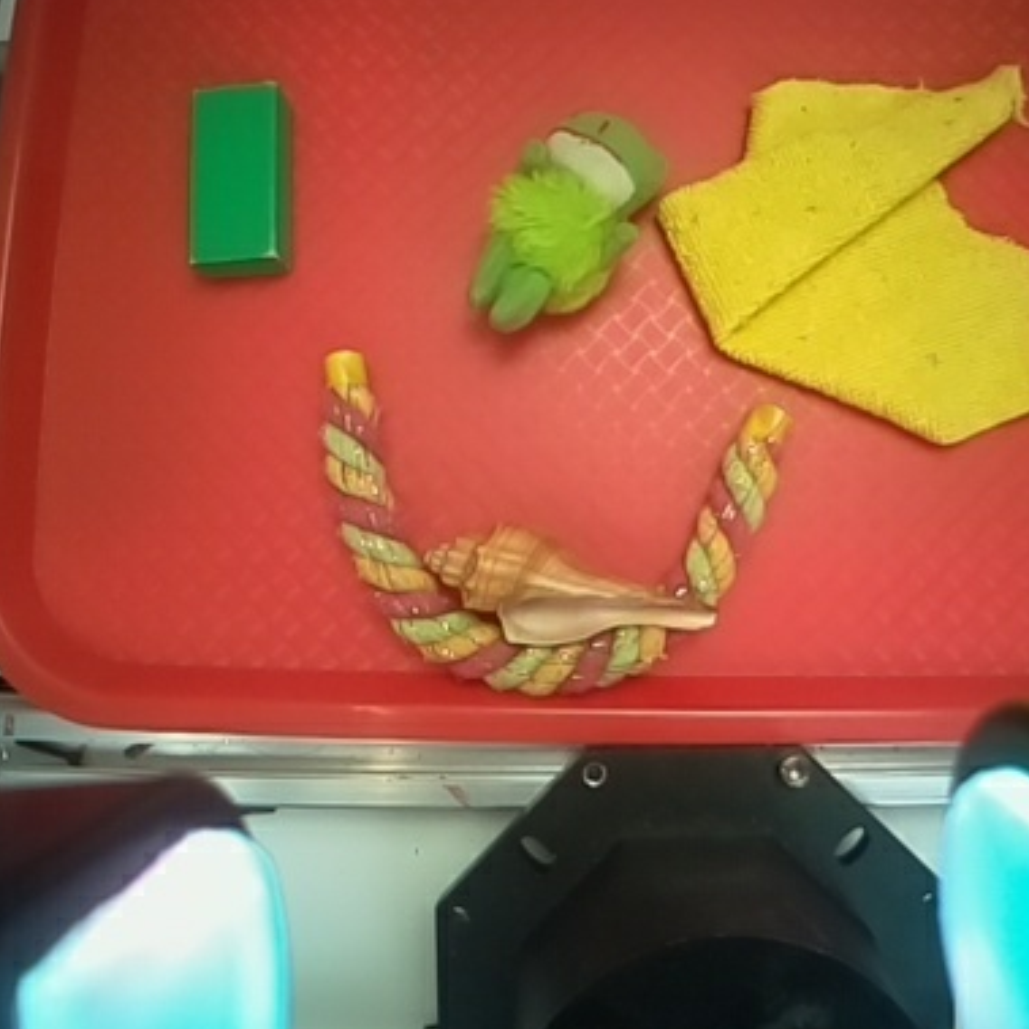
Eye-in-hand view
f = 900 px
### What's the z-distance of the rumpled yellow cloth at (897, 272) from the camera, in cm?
Approx. 30.1 centimeters

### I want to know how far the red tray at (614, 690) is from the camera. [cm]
Approx. 28.0 centimeters

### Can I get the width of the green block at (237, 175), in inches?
Approx. 1.3 inches

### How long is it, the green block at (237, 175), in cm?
Approx. 6.4 centimeters

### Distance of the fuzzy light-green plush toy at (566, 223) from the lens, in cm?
Approx. 27.3 centimeters

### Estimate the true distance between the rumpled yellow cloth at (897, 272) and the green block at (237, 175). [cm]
Approx. 22.1 centimeters

